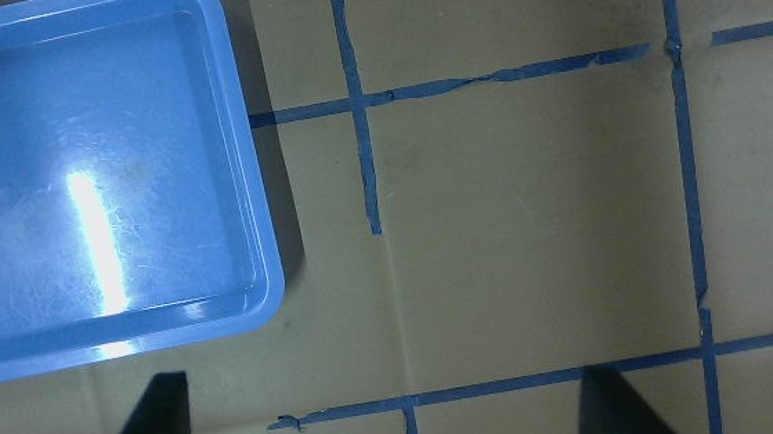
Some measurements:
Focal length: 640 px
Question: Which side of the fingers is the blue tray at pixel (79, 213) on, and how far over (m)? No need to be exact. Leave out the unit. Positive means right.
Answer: -0.21

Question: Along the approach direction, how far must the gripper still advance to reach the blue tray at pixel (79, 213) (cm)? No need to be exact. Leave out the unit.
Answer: 33

